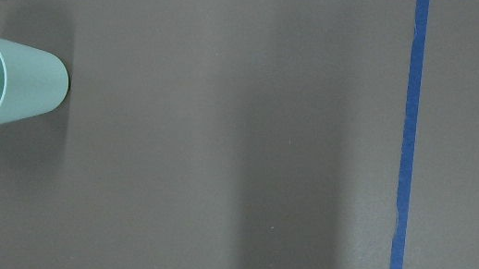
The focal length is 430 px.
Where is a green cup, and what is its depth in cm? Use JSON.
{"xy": [33, 76], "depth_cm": 34.1}
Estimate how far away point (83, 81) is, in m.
0.393
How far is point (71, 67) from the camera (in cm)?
39.5
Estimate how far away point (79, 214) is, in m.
0.391
